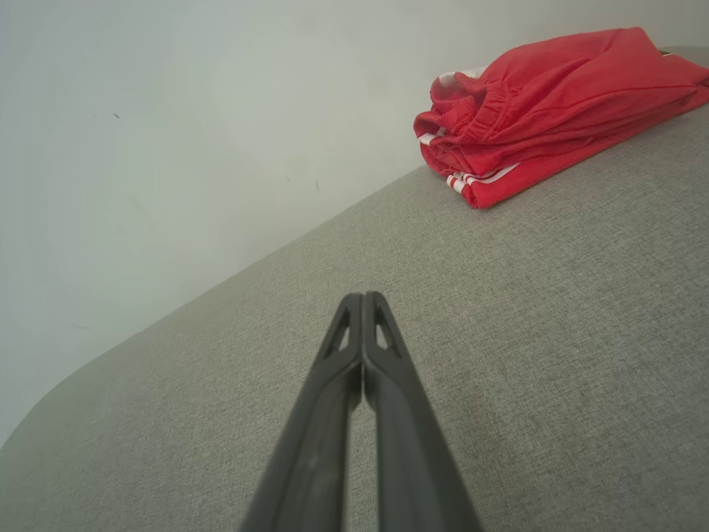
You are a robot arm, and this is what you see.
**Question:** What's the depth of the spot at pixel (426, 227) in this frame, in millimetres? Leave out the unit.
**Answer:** 289

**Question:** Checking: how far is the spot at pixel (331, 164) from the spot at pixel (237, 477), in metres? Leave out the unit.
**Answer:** 0.440

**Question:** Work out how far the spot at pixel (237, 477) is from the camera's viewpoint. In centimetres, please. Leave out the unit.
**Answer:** 21.3

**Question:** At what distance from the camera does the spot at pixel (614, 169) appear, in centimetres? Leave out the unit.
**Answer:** 22.4

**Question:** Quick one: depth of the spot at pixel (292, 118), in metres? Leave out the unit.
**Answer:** 0.518

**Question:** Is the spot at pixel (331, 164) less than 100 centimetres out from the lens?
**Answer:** Yes.

